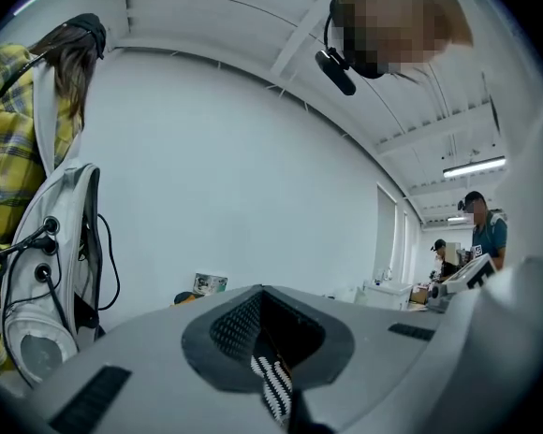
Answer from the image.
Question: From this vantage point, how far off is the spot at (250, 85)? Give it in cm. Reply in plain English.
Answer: The picture puts the spot at (250, 85) at a depth of 114 cm.

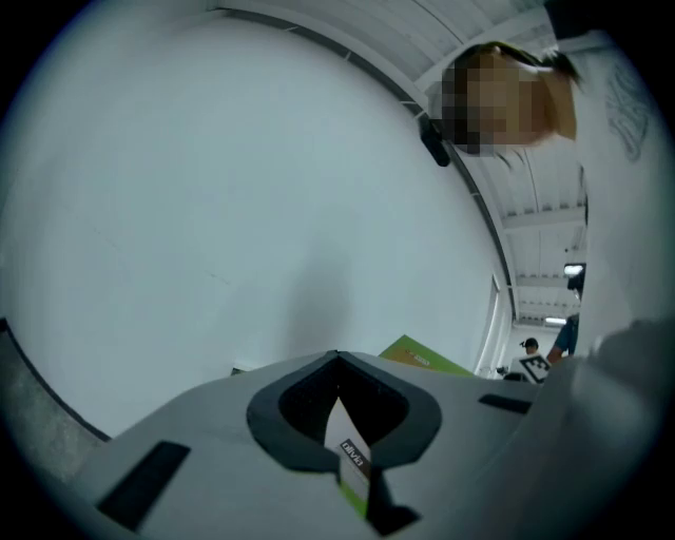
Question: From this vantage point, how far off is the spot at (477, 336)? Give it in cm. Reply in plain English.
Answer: The picture puts the spot at (477, 336) at a depth of 132 cm.

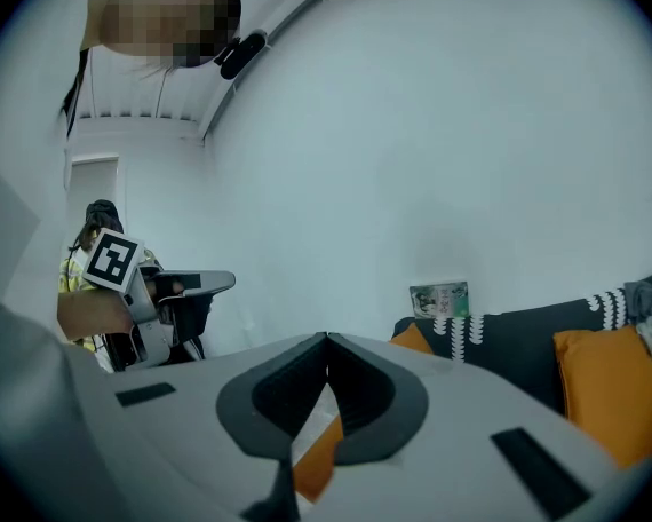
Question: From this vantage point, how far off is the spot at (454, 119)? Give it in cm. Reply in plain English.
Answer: The picture puts the spot at (454, 119) at a depth of 39 cm.

